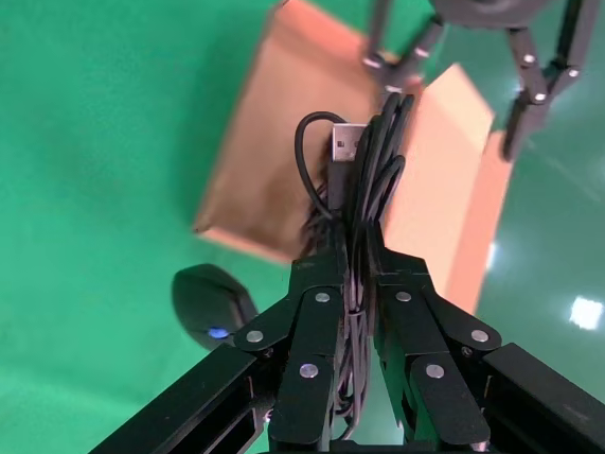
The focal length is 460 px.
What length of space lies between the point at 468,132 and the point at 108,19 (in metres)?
0.39

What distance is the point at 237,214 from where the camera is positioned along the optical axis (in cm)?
43.8

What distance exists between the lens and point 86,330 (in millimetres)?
402

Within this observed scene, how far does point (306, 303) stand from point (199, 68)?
372 millimetres

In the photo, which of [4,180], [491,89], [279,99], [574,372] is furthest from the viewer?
[574,372]

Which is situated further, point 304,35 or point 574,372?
point 574,372

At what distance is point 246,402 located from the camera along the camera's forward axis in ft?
0.31

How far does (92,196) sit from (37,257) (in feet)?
0.21

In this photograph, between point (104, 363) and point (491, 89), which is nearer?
point (104, 363)

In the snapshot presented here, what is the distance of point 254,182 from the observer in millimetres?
444

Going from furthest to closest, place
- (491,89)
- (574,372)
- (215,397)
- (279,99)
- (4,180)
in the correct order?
(574,372)
(491,89)
(279,99)
(4,180)
(215,397)

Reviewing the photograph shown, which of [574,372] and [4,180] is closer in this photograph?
[4,180]

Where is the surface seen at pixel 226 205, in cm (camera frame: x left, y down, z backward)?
(7.0, -2.0, -43.2)

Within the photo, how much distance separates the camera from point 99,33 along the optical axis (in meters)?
0.40

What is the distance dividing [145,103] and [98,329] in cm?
20.0

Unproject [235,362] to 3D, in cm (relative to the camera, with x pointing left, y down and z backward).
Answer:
(1.3, 2.7, -9.4)

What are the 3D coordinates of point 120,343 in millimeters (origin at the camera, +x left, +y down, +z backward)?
(160, 103, -414)

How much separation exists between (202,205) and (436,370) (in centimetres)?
37.2

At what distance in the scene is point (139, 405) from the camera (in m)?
0.42

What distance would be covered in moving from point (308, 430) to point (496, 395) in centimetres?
4.2

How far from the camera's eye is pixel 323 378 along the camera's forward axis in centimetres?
8.6

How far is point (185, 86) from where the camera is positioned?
42.8 centimetres

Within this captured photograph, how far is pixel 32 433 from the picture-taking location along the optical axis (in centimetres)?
38.5
